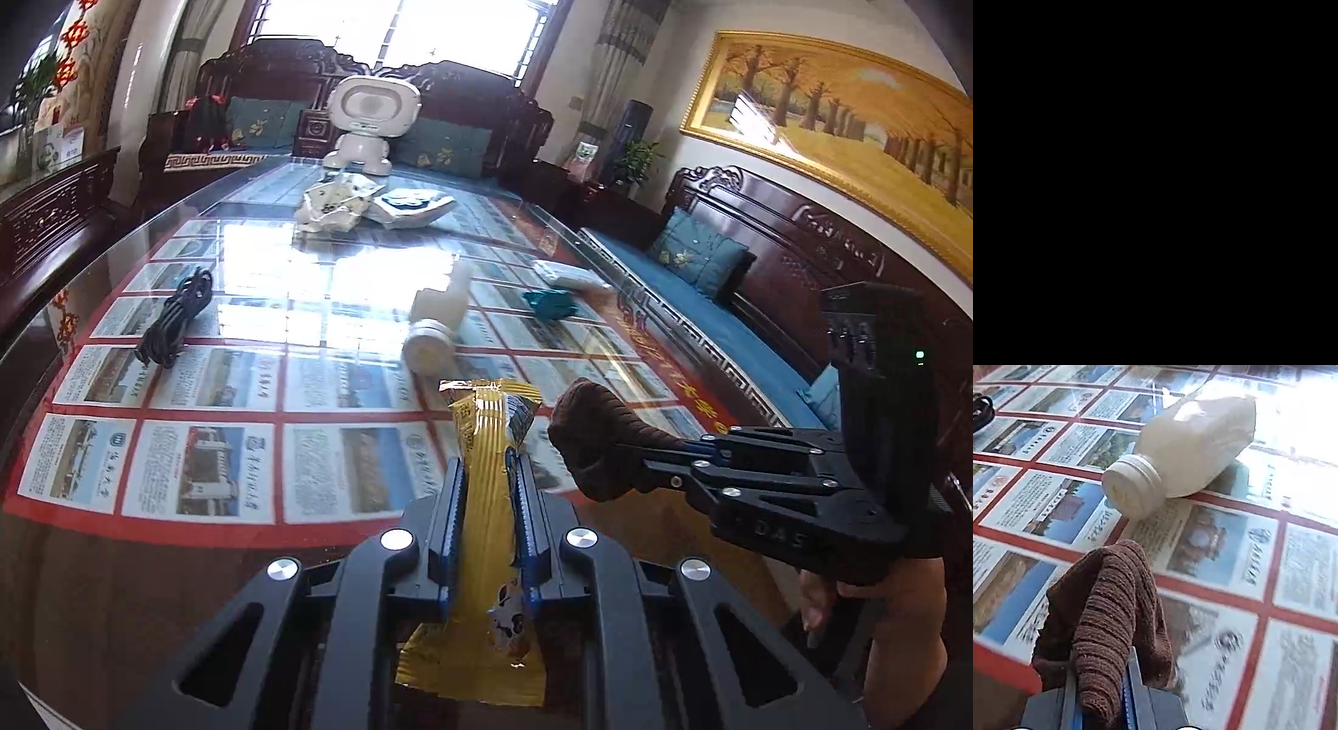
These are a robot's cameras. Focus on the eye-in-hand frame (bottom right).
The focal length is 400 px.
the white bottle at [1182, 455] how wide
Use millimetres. Somewhere near 59 millimeters.
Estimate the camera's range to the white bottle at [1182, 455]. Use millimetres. Roughly 249 millimeters.
